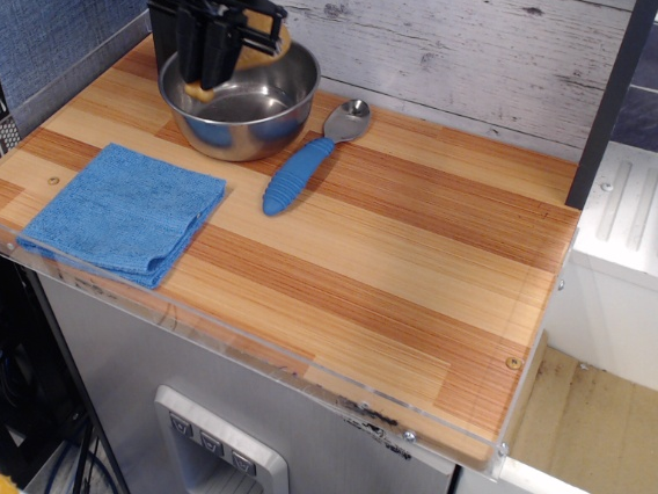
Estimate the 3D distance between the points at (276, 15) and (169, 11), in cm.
8.3
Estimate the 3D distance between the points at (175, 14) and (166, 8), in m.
0.008
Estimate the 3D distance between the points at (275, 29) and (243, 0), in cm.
2.7
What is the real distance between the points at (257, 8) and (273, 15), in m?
0.011
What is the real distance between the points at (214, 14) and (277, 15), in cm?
5.2
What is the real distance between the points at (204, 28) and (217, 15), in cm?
1.2
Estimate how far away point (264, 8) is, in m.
0.446
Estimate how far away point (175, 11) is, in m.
0.480
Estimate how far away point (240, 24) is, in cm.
46.6
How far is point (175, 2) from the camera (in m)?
0.478
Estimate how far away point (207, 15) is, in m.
0.470
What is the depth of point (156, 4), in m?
0.485
